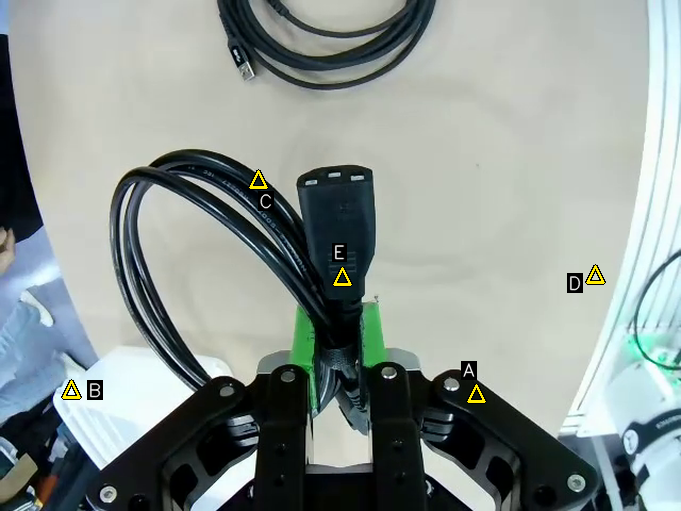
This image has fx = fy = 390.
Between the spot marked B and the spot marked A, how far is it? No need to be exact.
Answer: 39 cm
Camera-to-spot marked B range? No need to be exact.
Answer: 31 cm
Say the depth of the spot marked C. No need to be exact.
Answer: 14 cm
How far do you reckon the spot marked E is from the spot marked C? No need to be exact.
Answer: 5 cm
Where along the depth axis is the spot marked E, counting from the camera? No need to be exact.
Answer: 13 cm
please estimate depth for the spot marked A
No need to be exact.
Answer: 10 cm
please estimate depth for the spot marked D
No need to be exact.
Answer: 28 cm
